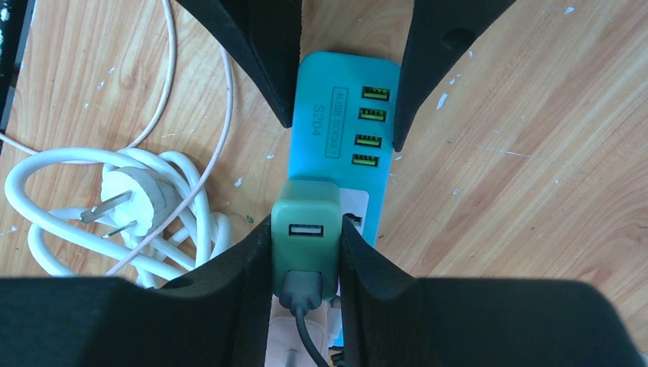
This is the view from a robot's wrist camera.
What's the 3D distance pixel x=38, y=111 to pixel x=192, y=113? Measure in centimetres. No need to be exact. 9 cm
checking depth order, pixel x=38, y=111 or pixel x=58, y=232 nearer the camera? pixel x=58, y=232
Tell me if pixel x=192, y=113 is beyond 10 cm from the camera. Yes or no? yes
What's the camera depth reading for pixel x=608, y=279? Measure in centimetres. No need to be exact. 21 cm
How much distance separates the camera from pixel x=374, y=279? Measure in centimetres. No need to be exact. 8 cm
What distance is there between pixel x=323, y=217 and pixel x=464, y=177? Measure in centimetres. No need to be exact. 11 cm
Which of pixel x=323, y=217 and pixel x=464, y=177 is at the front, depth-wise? pixel x=323, y=217
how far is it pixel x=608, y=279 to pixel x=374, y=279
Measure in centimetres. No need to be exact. 22 cm
